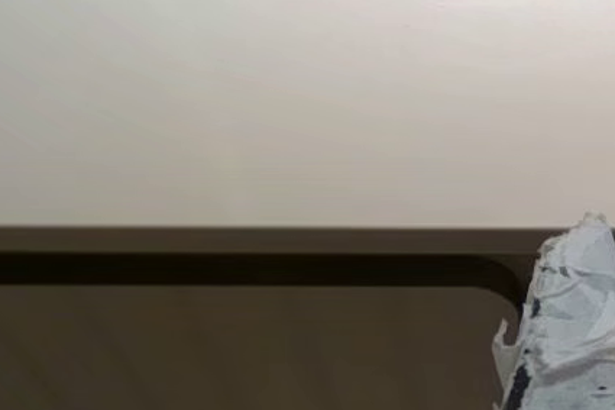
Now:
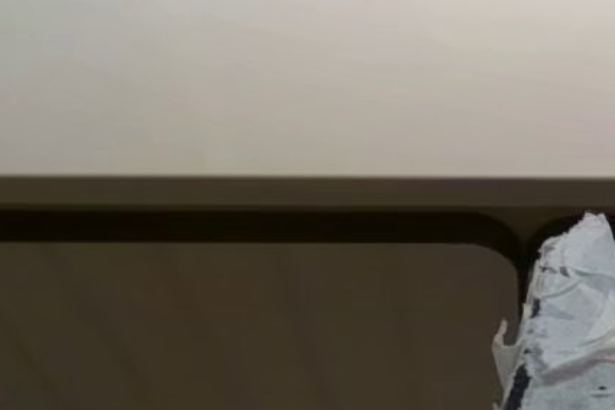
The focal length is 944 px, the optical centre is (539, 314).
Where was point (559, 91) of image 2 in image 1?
[557, 143]
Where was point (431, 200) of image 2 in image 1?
[437, 248]
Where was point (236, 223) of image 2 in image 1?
[252, 267]
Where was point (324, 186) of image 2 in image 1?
[337, 235]
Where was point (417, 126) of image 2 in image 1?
[424, 178]
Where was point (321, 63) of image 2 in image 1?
[333, 115]
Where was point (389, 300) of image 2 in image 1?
[397, 337]
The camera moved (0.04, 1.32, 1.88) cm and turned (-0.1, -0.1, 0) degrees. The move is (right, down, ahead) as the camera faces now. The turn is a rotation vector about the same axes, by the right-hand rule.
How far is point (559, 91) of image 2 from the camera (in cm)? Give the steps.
Match in image 1: (557, 143)
Lens distortion: small
With the camera's turn undone = (557, 143) rotated by (0.1, 0.1, 0) degrees = (559, 141)
Shift in y = 141 - 91 = 50 px
Pixels from centre = 141 - 314 = -173 px
Depth = (focal length * move down - pixels from centre * move ahead) / shift = (944 * 1.32 - (-173) * 1.88) / 50 = (1246.08 - (-325.24)) / 50 = 1571.32 / 50 = 31.4 cm
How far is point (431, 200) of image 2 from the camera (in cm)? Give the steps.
Match in image 1: (437, 248)
Lens distortion: small
With the camera's turn undone = (437, 248) rotated by (0.1, 0.1, 0) degrees = (439, 246)
Shift in y = 246 - 200 = 46 px
Pixels from centre = 246 - 314 = -68 px
Depth = (focal length * move down - pixels from centre * move ahead) / shift = (944 * 1.32 - (-68) * 1.88) / 46 = (1246.08 - (-127.84)) / 46 = 1373.92 / 46 = 29.9 cm
